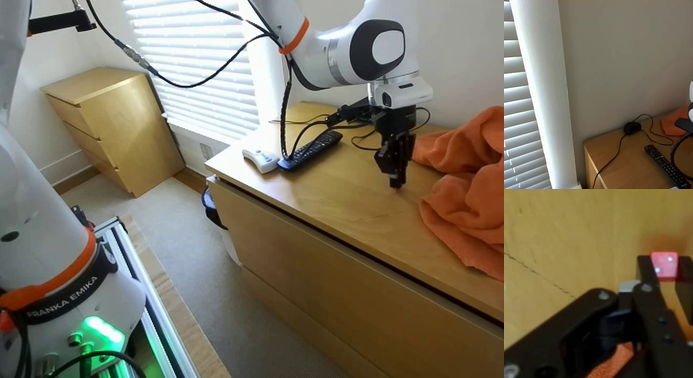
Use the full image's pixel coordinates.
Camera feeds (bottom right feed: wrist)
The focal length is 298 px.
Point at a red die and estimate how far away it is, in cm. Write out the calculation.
Position in the image: (665, 266)
Endpoints: (664, 251), (664, 281)
Size in the image = 281 − 251 = 30 px
Real size ≈ 1.7 cm
Distance = focal length × real size ÷ size in the image = 298 × 1.7 ÷ 30 = 16.9 cm
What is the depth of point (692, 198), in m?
0.159
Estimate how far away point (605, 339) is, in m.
0.121
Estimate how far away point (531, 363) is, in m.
0.084
